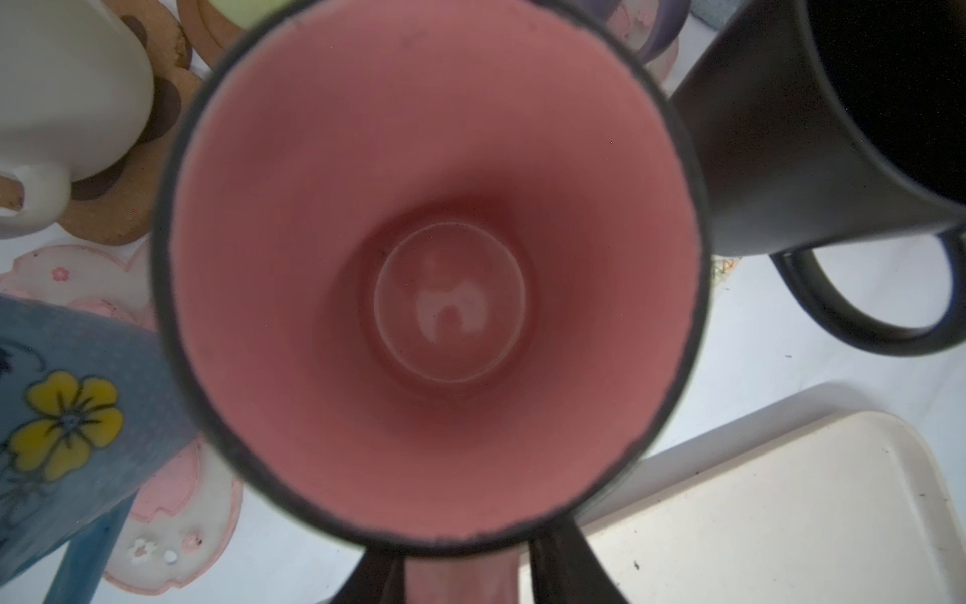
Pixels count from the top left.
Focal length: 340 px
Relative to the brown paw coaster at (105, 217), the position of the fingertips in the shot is lower.
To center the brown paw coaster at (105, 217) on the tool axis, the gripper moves 17.2 centimeters to the left and 4.7 centimeters up.
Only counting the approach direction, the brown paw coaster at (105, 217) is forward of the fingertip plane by 9.7 centimeters.
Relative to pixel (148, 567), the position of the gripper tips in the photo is higher.
